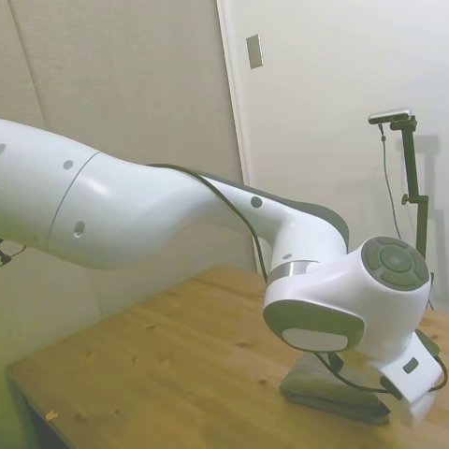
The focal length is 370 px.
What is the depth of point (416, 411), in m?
0.434
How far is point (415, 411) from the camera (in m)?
0.434
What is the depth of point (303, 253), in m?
0.413
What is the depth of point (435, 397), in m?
0.449
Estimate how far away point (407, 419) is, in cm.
47.1
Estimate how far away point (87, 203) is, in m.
0.308
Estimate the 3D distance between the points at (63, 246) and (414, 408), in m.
0.416
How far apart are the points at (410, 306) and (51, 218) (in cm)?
33.1
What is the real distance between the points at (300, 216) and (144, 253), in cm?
18.9
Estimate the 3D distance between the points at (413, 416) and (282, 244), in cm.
26.1
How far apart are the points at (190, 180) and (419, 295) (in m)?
0.259
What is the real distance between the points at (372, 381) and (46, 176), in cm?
45.5
